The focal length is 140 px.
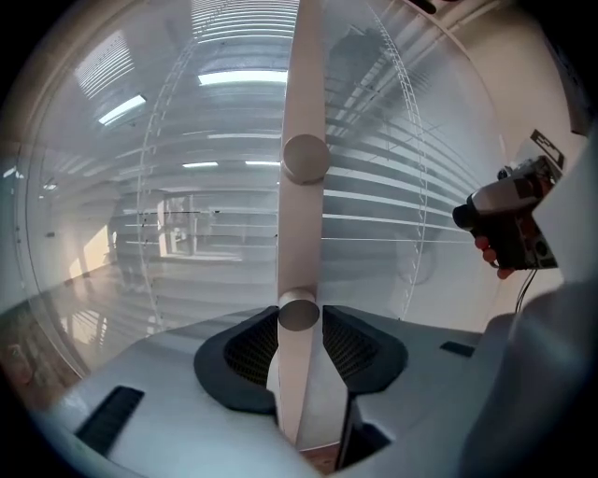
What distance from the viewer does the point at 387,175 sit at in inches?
5.35

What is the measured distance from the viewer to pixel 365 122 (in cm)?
12.3

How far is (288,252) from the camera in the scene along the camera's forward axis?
4.02 inches

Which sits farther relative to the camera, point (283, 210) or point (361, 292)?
point (361, 292)

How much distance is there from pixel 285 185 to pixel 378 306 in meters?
0.179

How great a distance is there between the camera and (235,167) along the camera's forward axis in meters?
0.112

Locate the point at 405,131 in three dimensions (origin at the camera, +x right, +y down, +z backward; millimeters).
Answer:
(138, -143, -134)

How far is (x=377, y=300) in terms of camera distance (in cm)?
15.5

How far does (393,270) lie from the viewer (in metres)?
0.154

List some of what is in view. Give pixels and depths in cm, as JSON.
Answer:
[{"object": "white wand", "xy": [304, 234], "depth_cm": 10.1}]

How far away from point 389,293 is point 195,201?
24.0 centimetres

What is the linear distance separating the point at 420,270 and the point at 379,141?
0.180 meters

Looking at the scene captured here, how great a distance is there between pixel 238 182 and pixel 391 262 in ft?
0.613

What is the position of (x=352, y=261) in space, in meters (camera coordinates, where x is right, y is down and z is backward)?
(0.054, 0.024, -0.141)

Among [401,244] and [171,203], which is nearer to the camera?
[171,203]

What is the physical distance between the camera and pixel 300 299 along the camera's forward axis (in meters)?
0.094

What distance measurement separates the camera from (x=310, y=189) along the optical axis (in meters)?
0.096

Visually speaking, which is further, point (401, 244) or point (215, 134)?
point (401, 244)
